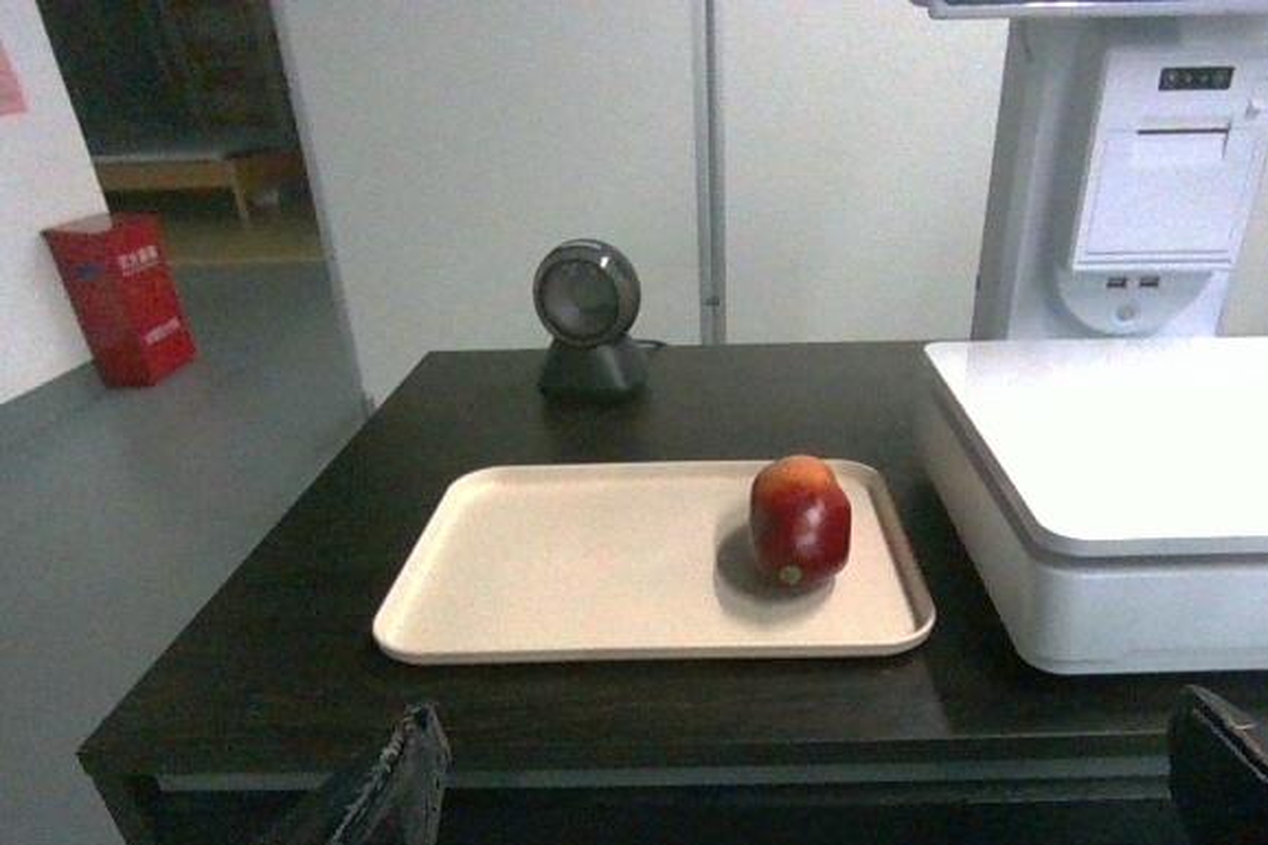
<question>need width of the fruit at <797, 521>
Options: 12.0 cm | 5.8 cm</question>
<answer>5.8 cm</answer>
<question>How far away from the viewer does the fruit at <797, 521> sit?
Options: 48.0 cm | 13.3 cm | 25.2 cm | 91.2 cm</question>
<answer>48.0 cm</answer>
